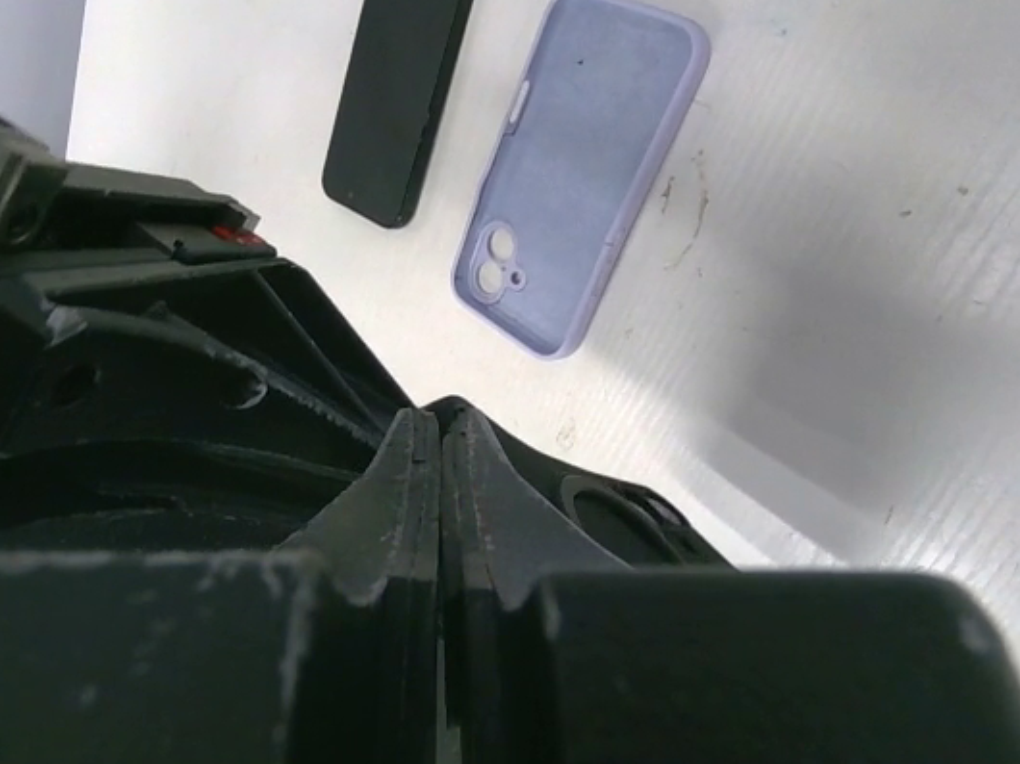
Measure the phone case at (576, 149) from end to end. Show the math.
Physical size: about 15.1 cm
Opposite edges: (498, 327), (641, 5)
Apparent size = sqrt((641 - 498)^2 + (327 - 5)^2) = 352 px
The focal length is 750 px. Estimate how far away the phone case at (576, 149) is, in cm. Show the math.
Distance = focal length * physical size / apparent size = 750 * 15.1 / 352 = 32.2 cm
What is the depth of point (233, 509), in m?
0.15
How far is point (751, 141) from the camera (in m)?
0.27
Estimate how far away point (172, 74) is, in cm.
55.9
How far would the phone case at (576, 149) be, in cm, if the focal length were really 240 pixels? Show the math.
Distance = focal length * physical size / apparent size = 240 * 15.1 / 352 = 10.3 cm
